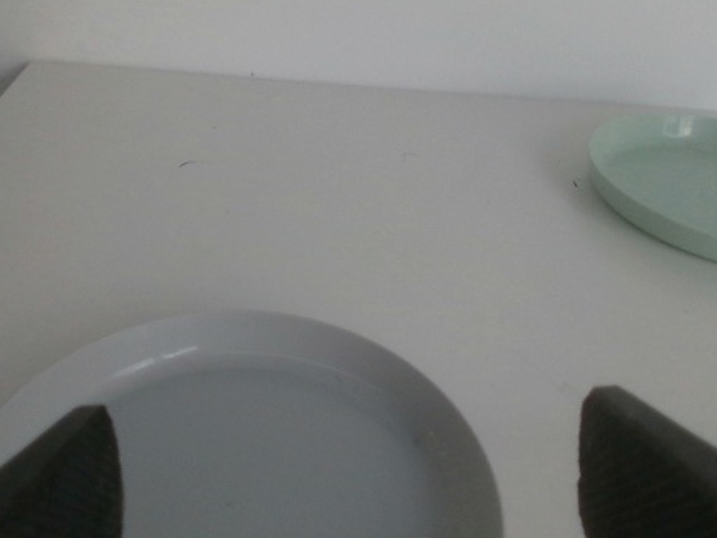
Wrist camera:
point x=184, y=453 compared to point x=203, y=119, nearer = point x=184, y=453
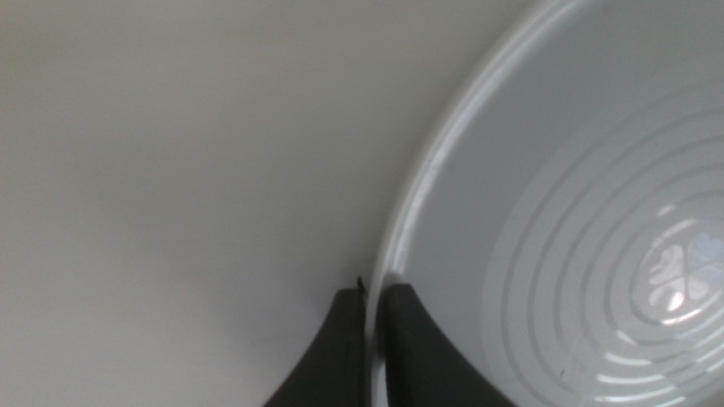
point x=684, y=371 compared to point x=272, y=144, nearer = point x=272, y=144
